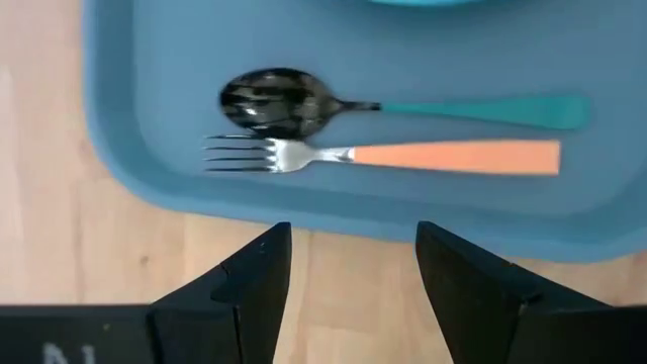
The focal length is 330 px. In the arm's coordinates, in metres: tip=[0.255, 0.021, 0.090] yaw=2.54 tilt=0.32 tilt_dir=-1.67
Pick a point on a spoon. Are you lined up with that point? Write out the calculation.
Spoon: at (405, 104)
Spot straight below the gripper: (367, 206)
Offset right in the picture ≈ 0.022 m
Offset up in the picture ≈ 0.061 m
Picture right, in the arm's axes = (cos(yaw), sin(yaw)) = (cos(2.54), sin(2.54)) = (-0.824, 0.566)
Picture up, in the arm's axes = (-sin(yaw), cos(yaw)) = (-0.566, -0.824)
Move = offset right × picture right + offset up × picture up = 0.022 × (-0.824, 0.566) + 0.061 × (-0.566, -0.824) = (-0.053, -0.038) m
Goal = tip + move = (0.255, 0.021) + (-0.053, -0.038) = (0.202, -0.017) m
Length of the move = √((-0.053)² + (-0.038)²) = 0.065 m
Lined up (within 0.02 m)? 0.065 ≥ 0.02, so no
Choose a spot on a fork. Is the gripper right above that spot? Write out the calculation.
Fork: at (384, 157)
Spot straight below the gripper: (367, 206)
Offset right in the picture ≈ 0.010 m
Offset up in the picture ≈ 0.030 m
Picture right, in the arm's axes = (cos(yaw), sin(yaw)) = (cos(2.54), sin(2.54)) = (-0.824, 0.566)
Picture up, in the arm's axes = (-sin(yaw), cos(yaw)) = (-0.566, -0.824)
Move = offset right × picture right + offset up × picture up = 0.010 × (-0.824, 0.566) + 0.030 × (-0.566, -0.824) = (-0.025, -0.019) m
Goal = tip + move = (0.255, 0.021) + (-0.025, -0.019) = (0.230, 0.002) m
Length of the move = √((-0.025)² + (-0.019)²) = 0.031 m
Lined up (within 0.02 m)? 0.031 ≥ 0.02, so no
